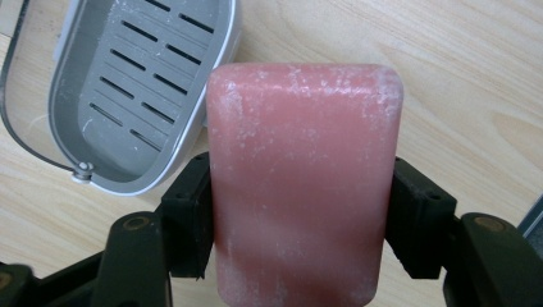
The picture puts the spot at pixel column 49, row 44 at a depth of 18.4 cm.
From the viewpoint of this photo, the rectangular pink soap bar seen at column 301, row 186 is 7.5 cm away.
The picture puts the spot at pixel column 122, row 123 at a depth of 15.5 cm.
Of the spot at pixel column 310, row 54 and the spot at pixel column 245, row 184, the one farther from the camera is the spot at pixel column 310, row 54.
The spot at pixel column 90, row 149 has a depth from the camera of 15.6 cm.
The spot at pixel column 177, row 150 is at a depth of 13.3 cm.
